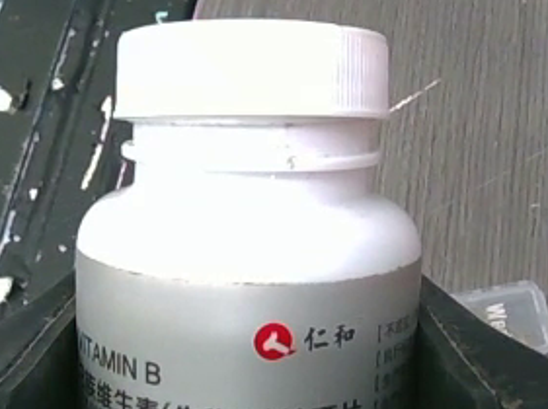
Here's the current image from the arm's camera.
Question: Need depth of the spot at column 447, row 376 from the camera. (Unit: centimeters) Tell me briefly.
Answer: 9.4 centimeters from the camera.

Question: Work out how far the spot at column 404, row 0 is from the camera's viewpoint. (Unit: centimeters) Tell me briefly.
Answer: That's 37.6 centimeters.

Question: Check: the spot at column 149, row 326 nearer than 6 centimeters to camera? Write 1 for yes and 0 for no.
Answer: 0

